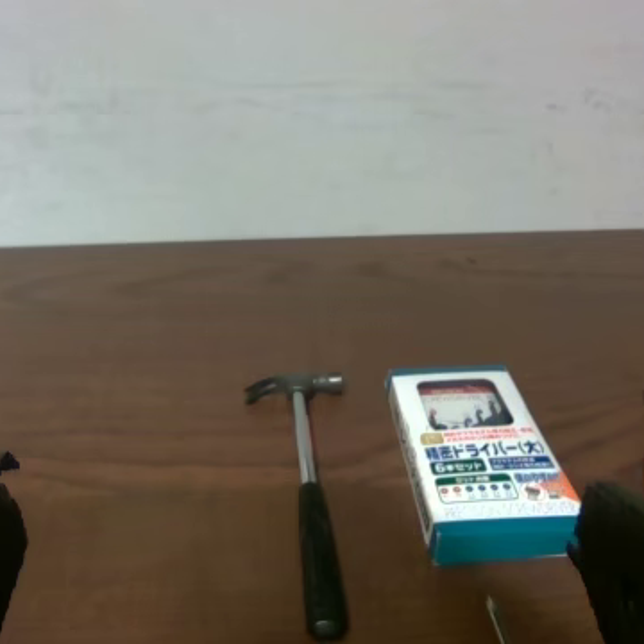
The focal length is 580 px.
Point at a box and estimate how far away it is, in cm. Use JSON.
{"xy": [496, 498], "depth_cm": 28.4}
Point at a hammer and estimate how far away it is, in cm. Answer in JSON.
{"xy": [324, 598], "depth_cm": 25.4}
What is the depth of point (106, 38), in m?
0.511
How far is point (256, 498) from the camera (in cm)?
31.6
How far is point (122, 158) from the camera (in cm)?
56.9
